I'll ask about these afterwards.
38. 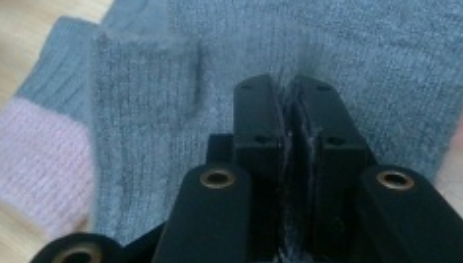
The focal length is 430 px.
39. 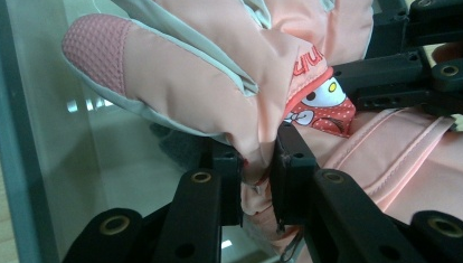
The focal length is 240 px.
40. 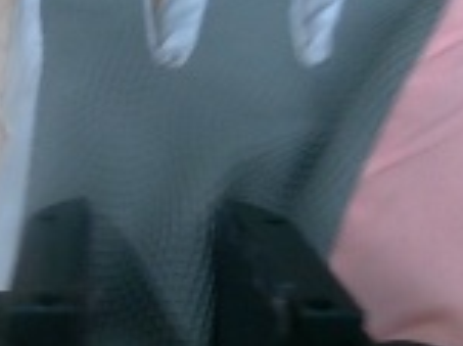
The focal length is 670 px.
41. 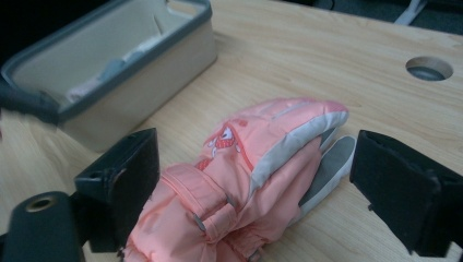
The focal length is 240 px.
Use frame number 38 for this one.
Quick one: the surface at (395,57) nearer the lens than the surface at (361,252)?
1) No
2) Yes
1) No
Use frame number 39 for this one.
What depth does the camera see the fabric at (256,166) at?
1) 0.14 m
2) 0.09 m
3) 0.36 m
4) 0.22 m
2) 0.09 m
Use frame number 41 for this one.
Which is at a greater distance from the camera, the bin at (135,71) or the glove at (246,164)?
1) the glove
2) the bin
2) the bin
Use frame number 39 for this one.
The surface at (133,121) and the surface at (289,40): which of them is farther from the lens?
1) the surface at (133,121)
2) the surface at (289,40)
1) the surface at (133,121)
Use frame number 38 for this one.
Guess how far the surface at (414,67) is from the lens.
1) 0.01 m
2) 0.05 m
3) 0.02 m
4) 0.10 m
4) 0.10 m
